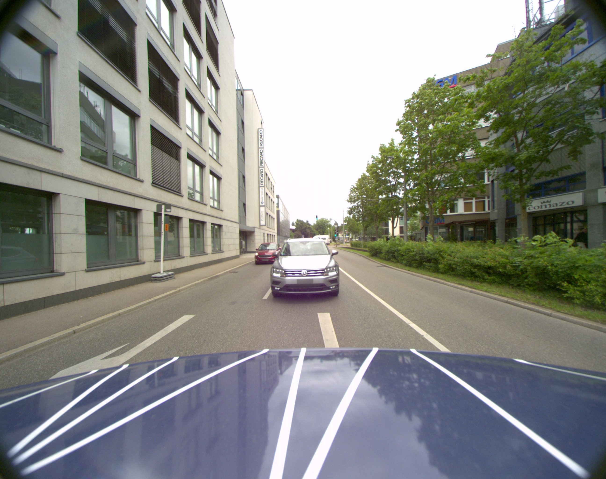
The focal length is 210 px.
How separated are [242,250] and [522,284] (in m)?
22.8

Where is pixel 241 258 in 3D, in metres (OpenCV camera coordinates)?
(-6.00, 1.55, 20.34)

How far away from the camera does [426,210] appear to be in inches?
780

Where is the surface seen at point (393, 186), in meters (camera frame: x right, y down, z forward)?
(10.94, -6.78, 26.02)

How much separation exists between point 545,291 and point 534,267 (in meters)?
0.66

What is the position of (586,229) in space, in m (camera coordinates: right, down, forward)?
(15.28, -0.65, 11.50)

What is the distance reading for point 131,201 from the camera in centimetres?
755

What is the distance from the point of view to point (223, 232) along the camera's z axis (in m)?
16.1

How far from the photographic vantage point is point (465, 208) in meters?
25.8

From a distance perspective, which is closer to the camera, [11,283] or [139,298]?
[11,283]

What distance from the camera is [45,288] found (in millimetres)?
5018

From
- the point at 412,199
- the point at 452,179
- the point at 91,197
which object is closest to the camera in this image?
the point at 91,197

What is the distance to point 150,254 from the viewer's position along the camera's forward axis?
8407 millimetres

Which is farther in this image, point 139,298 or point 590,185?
point 590,185

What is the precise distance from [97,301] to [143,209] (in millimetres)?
3582

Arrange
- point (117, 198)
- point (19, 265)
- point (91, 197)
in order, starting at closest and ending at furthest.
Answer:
point (19, 265) → point (91, 197) → point (117, 198)

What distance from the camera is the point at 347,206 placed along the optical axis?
1663 inches

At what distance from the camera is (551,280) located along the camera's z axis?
5.09 meters

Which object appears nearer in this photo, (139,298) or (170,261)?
(139,298)

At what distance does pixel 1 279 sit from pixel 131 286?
3182 millimetres

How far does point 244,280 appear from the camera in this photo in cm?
954

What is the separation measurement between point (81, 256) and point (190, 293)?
299 centimetres

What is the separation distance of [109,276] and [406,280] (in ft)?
34.8
